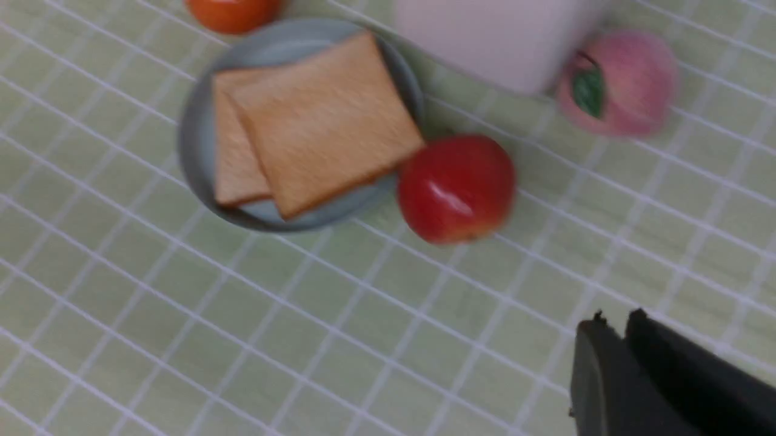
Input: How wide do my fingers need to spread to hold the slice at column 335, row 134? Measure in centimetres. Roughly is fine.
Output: 11 cm.
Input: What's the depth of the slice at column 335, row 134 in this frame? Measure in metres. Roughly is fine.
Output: 0.40 m.
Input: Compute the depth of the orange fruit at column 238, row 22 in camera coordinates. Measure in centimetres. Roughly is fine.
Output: 43 cm.
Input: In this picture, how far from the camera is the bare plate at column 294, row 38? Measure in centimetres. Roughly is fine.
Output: 45 cm.
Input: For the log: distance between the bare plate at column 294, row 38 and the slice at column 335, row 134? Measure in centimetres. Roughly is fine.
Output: 11 cm.
